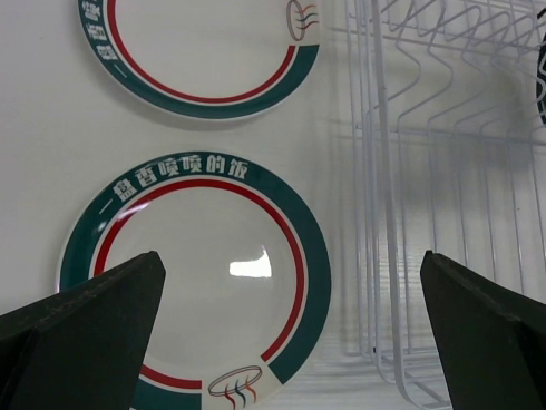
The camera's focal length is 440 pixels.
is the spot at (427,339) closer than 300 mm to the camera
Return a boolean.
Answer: False
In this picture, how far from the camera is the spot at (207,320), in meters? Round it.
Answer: The spot at (207,320) sits about 0.34 m away.
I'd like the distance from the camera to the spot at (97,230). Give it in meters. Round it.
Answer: Somewhere near 0.33 m.
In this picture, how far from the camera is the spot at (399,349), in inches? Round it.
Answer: Roughly 14 in.
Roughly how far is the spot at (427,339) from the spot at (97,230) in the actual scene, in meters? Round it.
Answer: Roughly 0.29 m in a straight line.
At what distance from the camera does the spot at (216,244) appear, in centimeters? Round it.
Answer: 35 cm.
